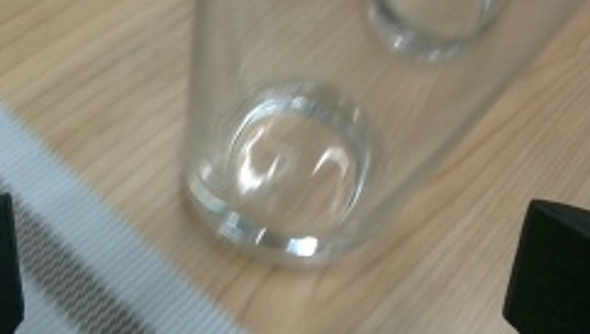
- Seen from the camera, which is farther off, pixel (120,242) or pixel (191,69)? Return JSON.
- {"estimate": "pixel (191,69)"}
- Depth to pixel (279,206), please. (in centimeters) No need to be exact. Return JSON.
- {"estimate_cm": 14}
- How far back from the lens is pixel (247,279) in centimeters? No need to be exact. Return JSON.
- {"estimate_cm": 13}
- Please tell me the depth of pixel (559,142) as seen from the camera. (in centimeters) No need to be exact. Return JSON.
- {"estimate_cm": 18}
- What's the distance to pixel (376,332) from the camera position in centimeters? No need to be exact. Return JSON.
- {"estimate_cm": 13}
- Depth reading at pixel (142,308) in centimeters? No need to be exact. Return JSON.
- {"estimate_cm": 12}
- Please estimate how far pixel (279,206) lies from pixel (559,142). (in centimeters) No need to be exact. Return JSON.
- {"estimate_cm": 10}
